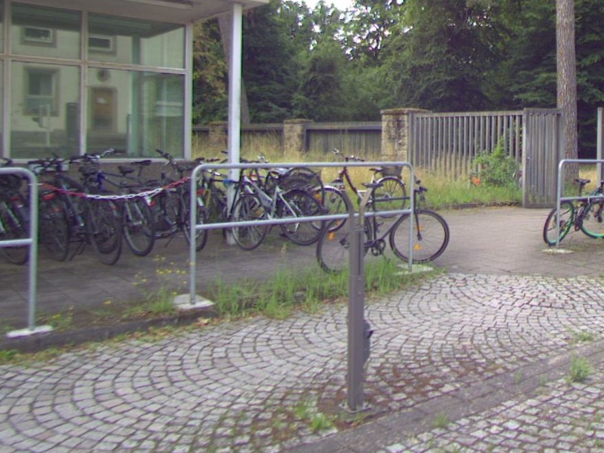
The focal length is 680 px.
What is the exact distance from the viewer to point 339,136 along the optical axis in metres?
22.4

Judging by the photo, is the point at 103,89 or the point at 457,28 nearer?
the point at 103,89

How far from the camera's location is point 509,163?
1570cm

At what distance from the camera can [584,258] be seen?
7.82 meters

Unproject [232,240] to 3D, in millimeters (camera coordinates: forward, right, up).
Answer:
(9064, -835, -163)

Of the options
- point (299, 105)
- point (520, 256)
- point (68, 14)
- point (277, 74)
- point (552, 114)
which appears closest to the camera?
point (520, 256)

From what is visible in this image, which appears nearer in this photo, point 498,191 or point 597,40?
point 498,191

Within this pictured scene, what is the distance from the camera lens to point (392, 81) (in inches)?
1950

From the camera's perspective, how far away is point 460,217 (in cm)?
1162

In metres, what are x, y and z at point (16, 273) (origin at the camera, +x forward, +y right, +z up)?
(7.21, -2.66, -0.40)

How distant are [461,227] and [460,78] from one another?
3624 cm

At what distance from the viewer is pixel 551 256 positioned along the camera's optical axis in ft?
26.3

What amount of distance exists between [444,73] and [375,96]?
34.3 feet

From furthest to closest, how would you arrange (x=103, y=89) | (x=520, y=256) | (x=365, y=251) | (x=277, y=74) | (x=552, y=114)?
(x=277, y=74)
(x=552, y=114)
(x=103, y=89)
(x=520, y=256)
(x=365, y=251)

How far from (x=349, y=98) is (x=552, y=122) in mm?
37706

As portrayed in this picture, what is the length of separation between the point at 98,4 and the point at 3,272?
4038 millimetres

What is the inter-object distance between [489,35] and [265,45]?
17.1 m

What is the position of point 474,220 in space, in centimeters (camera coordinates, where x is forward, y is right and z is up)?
(1117, 287, 7)

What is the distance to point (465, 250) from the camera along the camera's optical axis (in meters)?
8.44

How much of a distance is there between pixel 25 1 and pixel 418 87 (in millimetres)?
36629

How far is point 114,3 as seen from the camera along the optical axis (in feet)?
31.1

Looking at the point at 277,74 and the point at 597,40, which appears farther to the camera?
the point at 277,74

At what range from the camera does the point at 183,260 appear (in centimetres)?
773
